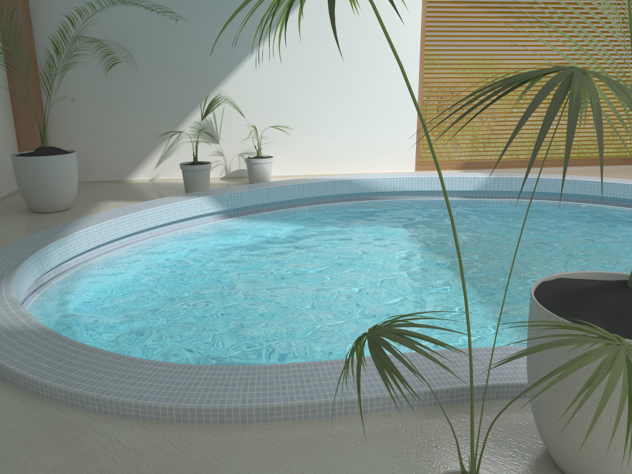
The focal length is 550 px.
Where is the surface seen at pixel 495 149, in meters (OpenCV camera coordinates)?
(5.02, -2.44, 15.31)

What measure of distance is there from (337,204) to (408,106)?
6.62ft

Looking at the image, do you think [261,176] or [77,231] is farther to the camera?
[261,176]

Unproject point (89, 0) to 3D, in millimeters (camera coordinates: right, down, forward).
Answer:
(-3052, -3185, 7366)

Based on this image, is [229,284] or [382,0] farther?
[382,0]

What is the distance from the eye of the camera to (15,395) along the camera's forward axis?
252 centimetres

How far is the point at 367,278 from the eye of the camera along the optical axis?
15.5 ft

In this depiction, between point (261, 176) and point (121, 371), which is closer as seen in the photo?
point (121, 371)

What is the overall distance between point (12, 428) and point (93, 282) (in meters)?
2.52

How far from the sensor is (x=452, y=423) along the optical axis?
2289 mm

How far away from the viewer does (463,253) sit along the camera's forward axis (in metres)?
5.42

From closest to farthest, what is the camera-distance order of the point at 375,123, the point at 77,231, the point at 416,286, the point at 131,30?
the point at 416,286 → the point at 77,231 → the point at 131,30 → the point at 375,123

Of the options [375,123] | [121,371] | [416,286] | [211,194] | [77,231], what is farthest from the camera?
[375,123]

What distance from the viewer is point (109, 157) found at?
794 centimetres

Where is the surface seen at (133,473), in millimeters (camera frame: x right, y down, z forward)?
(-668, 867, 2006)

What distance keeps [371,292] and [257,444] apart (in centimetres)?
238

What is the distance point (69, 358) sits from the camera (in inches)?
106

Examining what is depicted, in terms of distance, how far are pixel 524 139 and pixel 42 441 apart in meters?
14.7

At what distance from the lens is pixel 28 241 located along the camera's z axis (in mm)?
4721

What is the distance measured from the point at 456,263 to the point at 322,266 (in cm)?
125

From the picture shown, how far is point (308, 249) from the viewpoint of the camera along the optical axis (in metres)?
5.60

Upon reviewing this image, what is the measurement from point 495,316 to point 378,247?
188 cm

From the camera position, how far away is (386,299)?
14.1 feet
